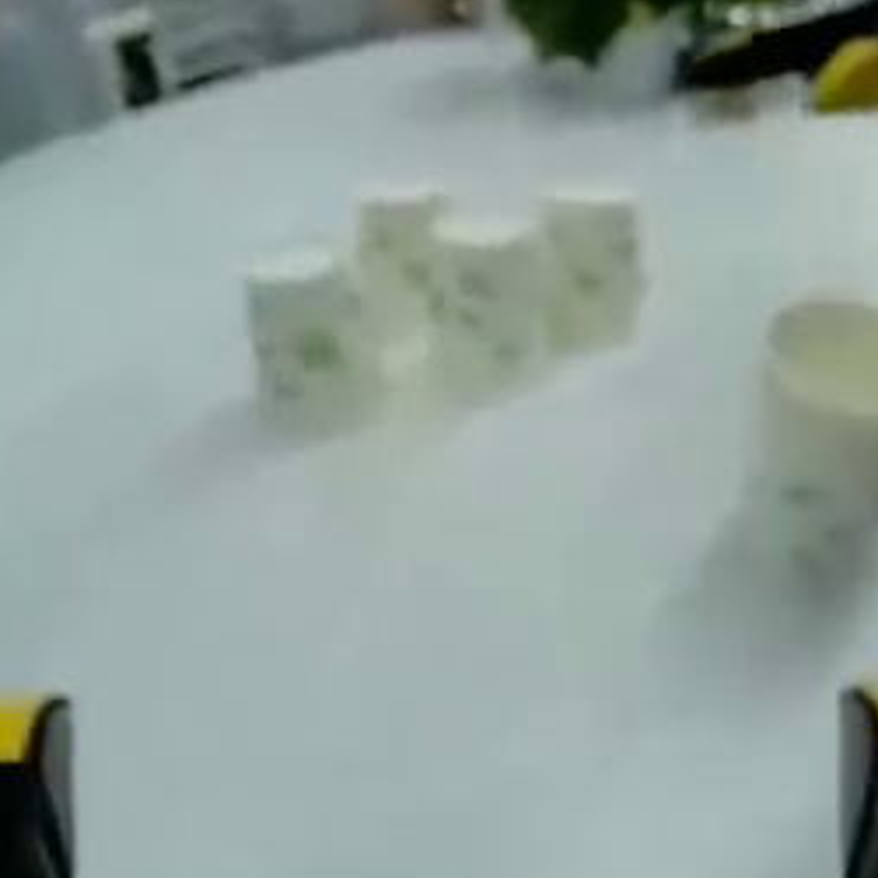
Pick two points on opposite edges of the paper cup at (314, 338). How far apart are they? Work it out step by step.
Real span: about 5.6 cm
Edges: (252, 346), (370, 331)
Span in pixels = sqrt((370 - 252)^2 + (346 - 331)^2) = 119 px
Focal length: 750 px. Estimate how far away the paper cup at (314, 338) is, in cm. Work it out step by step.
Depth = focal length * real span / span in pixels = 750 * 5.6 / 119 = 35.3 cm
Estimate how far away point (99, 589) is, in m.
0.290
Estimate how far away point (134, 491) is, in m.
0.341
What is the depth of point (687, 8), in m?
0.749
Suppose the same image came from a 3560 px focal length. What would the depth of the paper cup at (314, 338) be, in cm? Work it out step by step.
Depth = focal length * real span / span in pixels = 3560 * 5.6 / 119 = 167.5 cm
